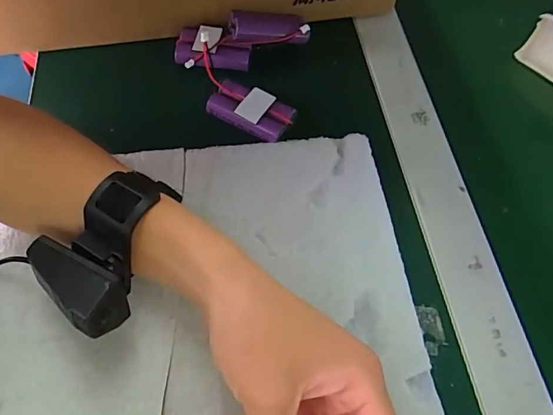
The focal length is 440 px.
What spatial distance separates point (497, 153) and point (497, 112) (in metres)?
0.040

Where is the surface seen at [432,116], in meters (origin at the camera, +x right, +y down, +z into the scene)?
(0.123, -0.074, 0.370)

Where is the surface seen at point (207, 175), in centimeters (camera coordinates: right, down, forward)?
(-5.3, -2.4, 32.4)

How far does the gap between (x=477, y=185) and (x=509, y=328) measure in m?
0.214

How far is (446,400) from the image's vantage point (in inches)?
10.91

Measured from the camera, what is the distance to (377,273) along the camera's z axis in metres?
0.294

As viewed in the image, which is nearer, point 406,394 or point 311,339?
point 311,339

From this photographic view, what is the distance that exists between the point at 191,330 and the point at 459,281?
7.11 inches

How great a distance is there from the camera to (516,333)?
29.6 cm

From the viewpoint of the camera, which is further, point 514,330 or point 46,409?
point 514,330

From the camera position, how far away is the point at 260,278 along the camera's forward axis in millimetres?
225

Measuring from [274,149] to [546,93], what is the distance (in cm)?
25.2

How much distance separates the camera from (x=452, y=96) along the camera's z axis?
489 millimetres

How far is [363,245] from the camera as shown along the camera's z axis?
0.303m

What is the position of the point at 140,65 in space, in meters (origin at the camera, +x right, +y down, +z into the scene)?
(-0.133, -0.138, 0.405)

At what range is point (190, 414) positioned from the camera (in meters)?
0.253

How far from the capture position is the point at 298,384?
0.665 ft

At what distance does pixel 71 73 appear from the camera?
1.313 ft

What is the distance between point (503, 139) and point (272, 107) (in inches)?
9.62

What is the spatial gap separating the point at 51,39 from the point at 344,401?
367 mm

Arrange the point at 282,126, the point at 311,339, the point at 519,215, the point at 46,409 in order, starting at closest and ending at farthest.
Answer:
1. the point at 311,339
2. the point at 46,409
3. the point at 282,126
4. the point at 519,215

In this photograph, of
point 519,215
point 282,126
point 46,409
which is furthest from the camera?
point 519,215

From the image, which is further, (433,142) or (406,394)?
(433,142)
